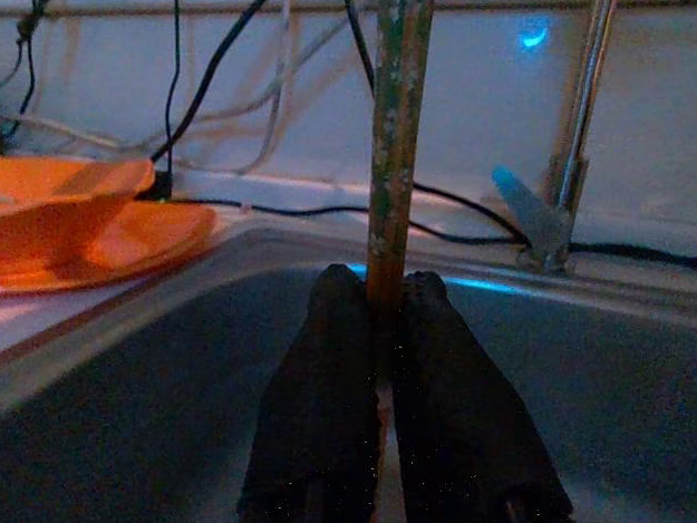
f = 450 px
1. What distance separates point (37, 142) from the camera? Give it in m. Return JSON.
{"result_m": 0.554}
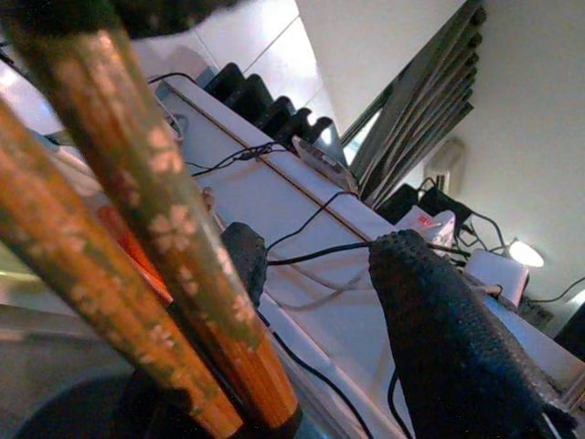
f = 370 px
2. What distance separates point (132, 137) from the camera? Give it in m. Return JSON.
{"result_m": 0.041}
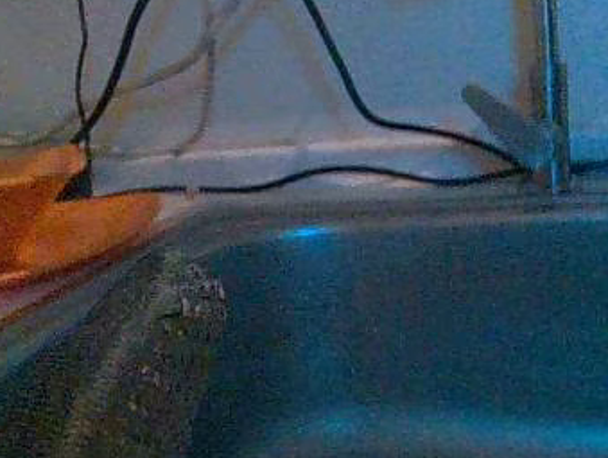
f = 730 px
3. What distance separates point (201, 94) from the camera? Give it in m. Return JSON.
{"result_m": 0.610}
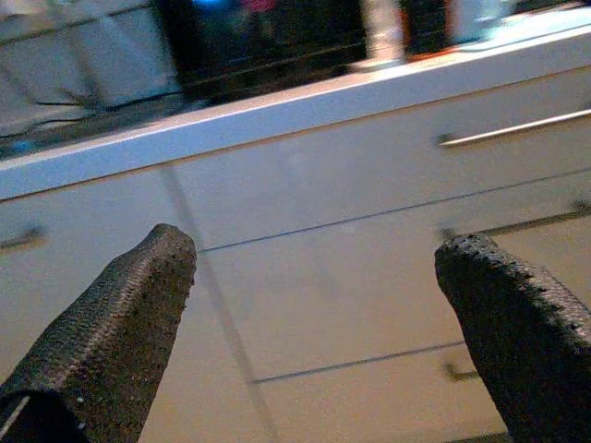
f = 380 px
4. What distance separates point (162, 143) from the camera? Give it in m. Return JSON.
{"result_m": 0.441}
